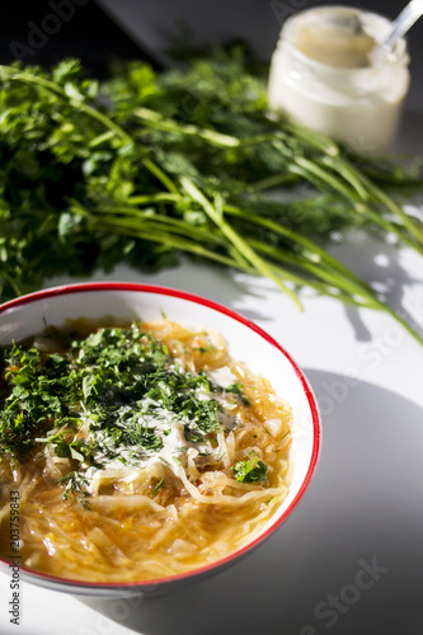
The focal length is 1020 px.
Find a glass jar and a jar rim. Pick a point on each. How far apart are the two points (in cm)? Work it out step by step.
Glass jar: at (341, 76), depth ≈ 53.8 cm
Jar rim: at (343, 70), depth ≈ 53.5 cm
Difference in the image plane ≈ 0.3 cm
Depth difference = 53.8 - 53.5 = 0.3 cm
Straight-line distance = √(difference in the image plane² + depth difference²) = √(0.3² + 0.3²) = 0.4 cm
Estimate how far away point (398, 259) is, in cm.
52.9
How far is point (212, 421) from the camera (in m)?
0.415
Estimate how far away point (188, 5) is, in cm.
69.5
